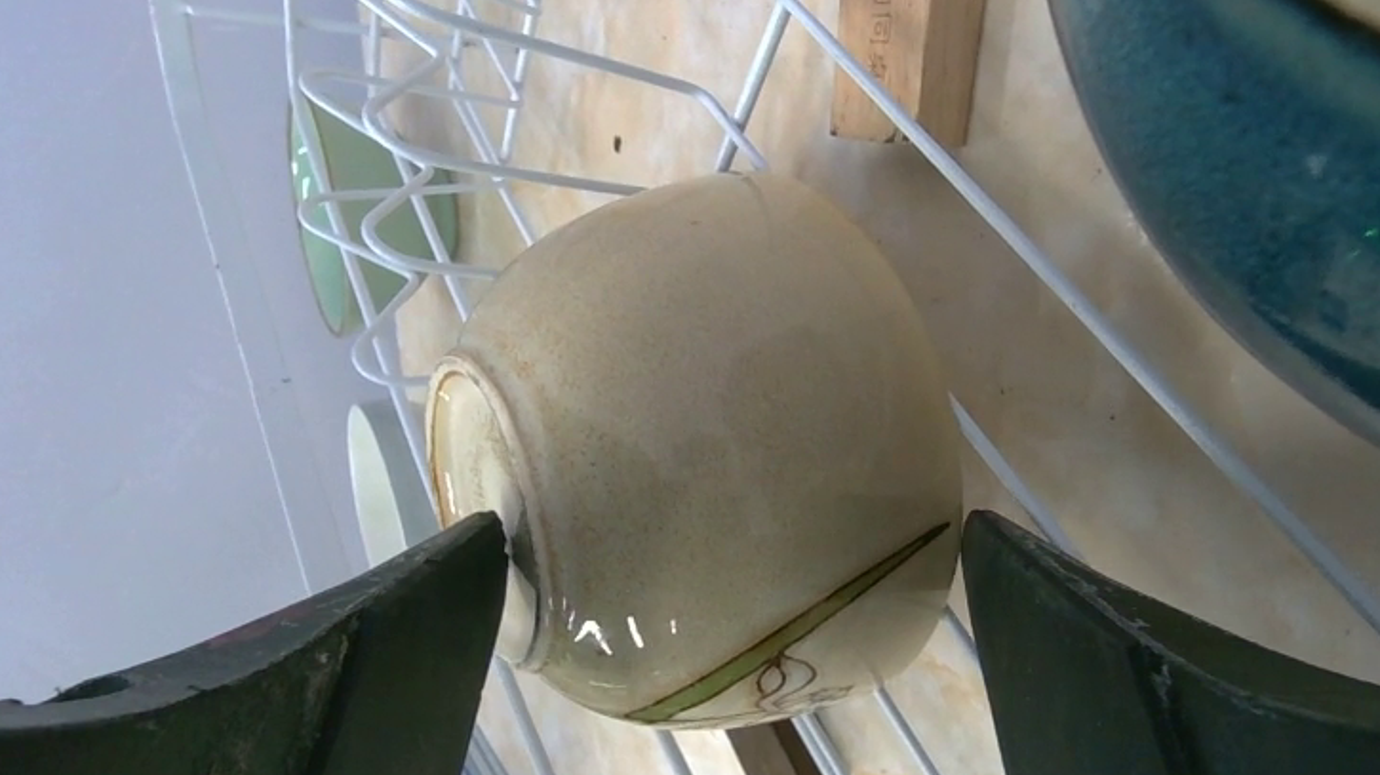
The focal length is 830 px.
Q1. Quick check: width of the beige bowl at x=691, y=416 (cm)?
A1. From the image, the width of the beige bowl at x=691, y=416 is estimated at 7.3 cm.

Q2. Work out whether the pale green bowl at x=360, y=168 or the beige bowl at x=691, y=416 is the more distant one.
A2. Given the pale green bowl at x=360, y=168 and the beige bowl at x=691, y=416, the farther one from the lens is the pale green bowl.

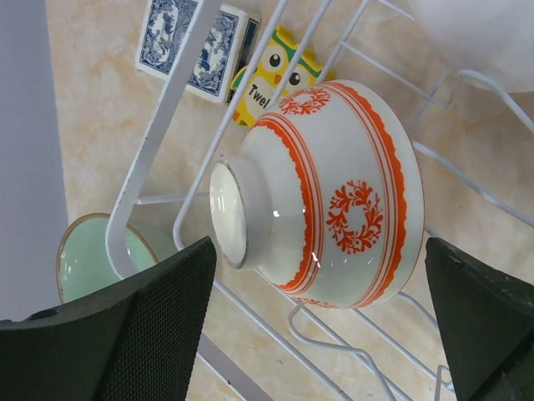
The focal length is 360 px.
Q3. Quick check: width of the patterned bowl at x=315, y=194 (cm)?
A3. From the image, the width of the patterned bowl at x=315, y=194 is estimated at 8.8 cm.

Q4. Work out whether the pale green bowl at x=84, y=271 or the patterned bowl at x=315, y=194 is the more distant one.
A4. Given the pale green bowl at x=84, y=271 and the patterned bowl at x=315, y=194, the farther one from the lens is the pale green bowl.

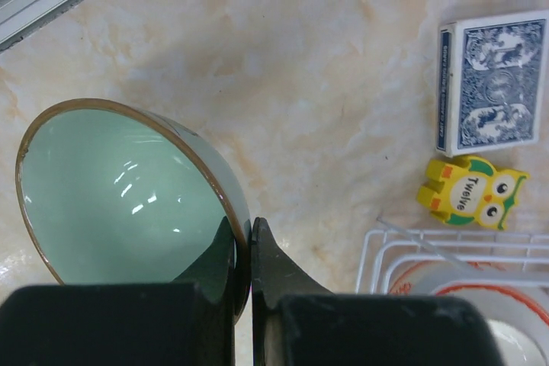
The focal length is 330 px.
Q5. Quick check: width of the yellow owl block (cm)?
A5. From the image, the width of the yellow owl block is estimated at 6.5 cm.

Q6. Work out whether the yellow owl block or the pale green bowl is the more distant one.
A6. Given the yellow owl block and the pale green bowl, the farther one from the lens is the yellow owl block.

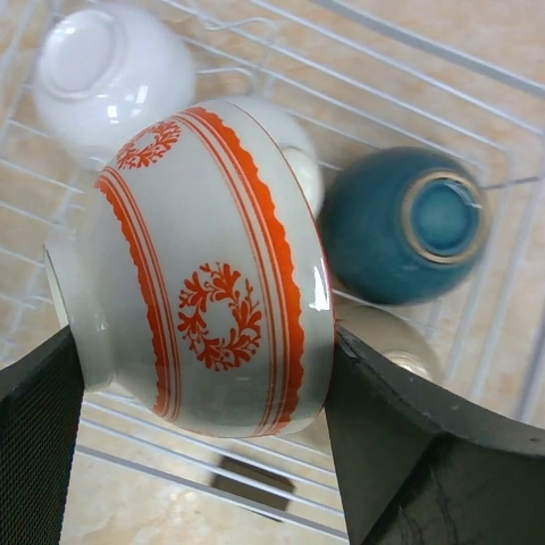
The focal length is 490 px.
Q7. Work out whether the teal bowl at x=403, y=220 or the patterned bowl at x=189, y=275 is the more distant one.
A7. Given the teal bowl at x=403, y=220 and the patterned bowl at x=189, y=275, the farther one from the lens is the teal bowl.

